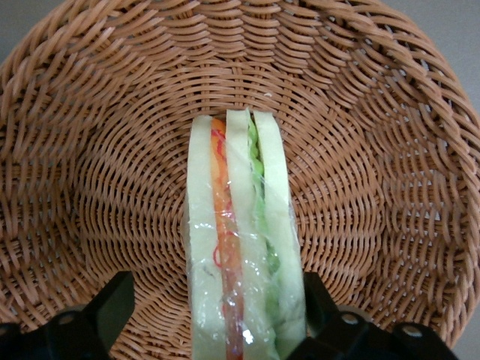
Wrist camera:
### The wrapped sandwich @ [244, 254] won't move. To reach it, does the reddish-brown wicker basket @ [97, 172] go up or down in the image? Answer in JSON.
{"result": "down"}

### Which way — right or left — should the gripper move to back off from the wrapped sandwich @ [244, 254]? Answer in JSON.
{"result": "left"}

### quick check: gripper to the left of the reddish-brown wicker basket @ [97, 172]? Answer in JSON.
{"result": false}

